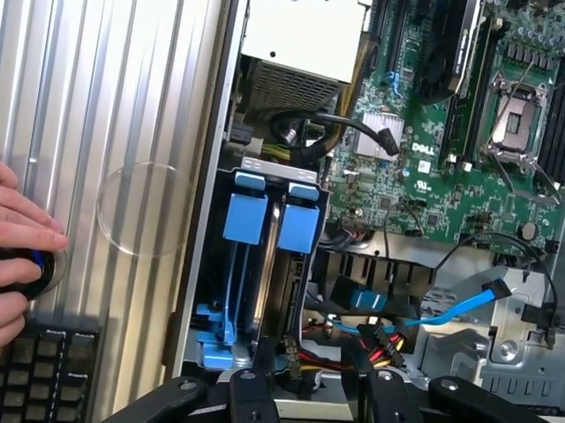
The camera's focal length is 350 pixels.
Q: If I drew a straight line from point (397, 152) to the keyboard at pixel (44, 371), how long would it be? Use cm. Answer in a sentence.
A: In the real scene, point (397, 152) and the keyboard at pixel (44, 371) are separated by 36.6 cm, point to point.
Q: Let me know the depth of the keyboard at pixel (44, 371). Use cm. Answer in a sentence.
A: Measured from the camera, the keyboard at pixel (44, 371) is 30.3 cm away.
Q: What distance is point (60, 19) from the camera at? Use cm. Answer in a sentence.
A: The distance between the camera and point (60, 19) comes out to 31.4 cm.
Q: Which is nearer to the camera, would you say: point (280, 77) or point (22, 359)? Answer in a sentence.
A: Checking point (280, 77) against point (22, 359), the one with less depth is point (280, 77).
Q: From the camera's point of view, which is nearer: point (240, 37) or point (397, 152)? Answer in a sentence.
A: In the comparison between point (240, 37) and point (397, 152), the closer to the camera is point (240, 37).
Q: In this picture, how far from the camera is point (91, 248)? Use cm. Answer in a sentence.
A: The camera depth at point (91, 248) is 33.6 cm.
